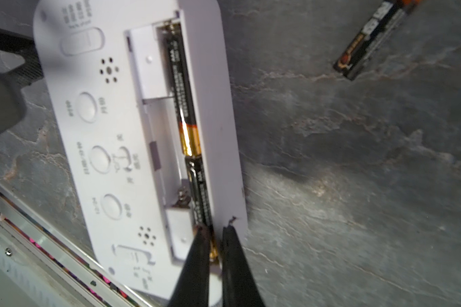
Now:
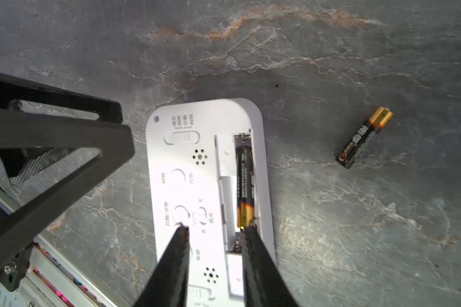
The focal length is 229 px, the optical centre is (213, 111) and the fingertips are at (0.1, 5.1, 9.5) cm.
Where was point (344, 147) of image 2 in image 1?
[349, 45]
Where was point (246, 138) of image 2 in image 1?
[176, 30]
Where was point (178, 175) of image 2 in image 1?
[87, 102]
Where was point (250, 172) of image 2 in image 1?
[185, 78]
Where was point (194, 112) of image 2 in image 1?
out of view
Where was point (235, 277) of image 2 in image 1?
[179, 238]
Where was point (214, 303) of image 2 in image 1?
[155, 267]
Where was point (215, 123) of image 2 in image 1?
[124, 9]
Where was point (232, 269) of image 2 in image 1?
[174, 229]
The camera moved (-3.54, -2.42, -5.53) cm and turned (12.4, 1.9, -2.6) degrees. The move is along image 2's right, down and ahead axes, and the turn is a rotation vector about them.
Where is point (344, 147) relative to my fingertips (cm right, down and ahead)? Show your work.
Same point in image 1: (349, 45)
Lens distortion: small, but non-square pixels can throw off triangulation
Depth by eye: about 15.9 cm
Right of the camera: about 9.1 cm
Down from the camera: about 2.3 cm
Offset = (right, down, depth) - fingertips = (9.1, 2.3, 15.9) - (0.1, 5.1, 9.5) = (9.0, -2.8, 6.4) cm
If I closed now, would that point be between the fingertips? no
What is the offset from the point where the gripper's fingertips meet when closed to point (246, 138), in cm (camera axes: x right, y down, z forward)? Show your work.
Same point in image 1: (176, 30)
Lens distortion: small
With the camera's turn undone = (176, 30) rotated by (-12.4, -1.9, 2.6) degrees = (173, 81)
Disparity in x = 173 - 246 = -73 px
Pixels from centre = 173 - 213 = -40 px
Depth = (focal length * move right - pixels from centre * move ahead) / disparity = (229 * (-3.54) - (-40) * (-5.53)) / (-73) = (-810.66 - 221.2) / (-73) = -1031.86 / (-73) = 14.1 cm
Right of the camera = (x - centre x) * depth / focal length = (246 - 213) * 14.1 / 229 = 2.0 cm
Down from the camera = (y - centre y) * depth / focal length = (138 - 111) * 14.1 / 229 = 1.7 cm
Offset = (right, down, depth) - fingertips = (2.0, 1.7, 14.1) - (0.1, 5.1, 9.5) = (1.9, -3.4, 4.6) cm
If I closed now, would that point be between the fingertips? no
